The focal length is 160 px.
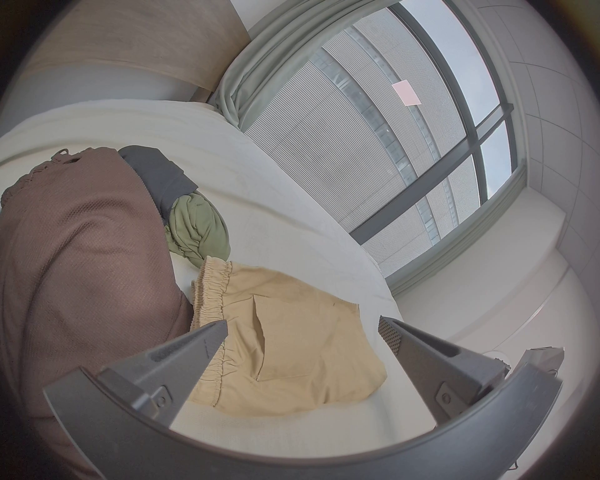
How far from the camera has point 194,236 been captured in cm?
20.7

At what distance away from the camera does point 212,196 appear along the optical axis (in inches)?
12.78

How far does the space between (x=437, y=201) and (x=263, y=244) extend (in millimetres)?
1765

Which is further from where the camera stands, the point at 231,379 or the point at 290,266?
the point at 290,266

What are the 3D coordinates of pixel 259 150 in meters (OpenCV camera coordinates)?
(-0.245, -0.545, 0.897)

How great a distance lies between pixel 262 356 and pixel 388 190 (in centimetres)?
154.0

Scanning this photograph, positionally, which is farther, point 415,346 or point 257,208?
point 257,208

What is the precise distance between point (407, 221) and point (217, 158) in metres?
1.633

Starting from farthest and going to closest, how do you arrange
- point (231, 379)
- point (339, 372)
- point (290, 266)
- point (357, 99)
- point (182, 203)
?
1. point (357, 99)
2. point (290, 266)
3. point (339, 372)
4. point (182, 203)
5. point (231, 379)

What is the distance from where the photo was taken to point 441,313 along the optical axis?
1.364m

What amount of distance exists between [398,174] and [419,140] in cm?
35.3

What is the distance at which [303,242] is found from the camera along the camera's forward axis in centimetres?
53.7

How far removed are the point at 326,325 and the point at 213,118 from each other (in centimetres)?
98.7

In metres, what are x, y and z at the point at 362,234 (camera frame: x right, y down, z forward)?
(0.583, -0.056, 1.457)

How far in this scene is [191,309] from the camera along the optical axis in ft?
0.536

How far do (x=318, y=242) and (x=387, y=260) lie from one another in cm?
138.1

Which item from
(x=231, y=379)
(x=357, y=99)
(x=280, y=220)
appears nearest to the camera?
(x=231, y=379)

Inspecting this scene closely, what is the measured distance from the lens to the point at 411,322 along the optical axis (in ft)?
5.127

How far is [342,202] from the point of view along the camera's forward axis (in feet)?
4.504

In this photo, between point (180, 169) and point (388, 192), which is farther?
point (388, 192)

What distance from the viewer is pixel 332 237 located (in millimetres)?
859

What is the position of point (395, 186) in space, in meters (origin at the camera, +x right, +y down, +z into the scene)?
(0.857, -0.487, 1.290)

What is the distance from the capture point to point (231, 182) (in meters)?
0.418
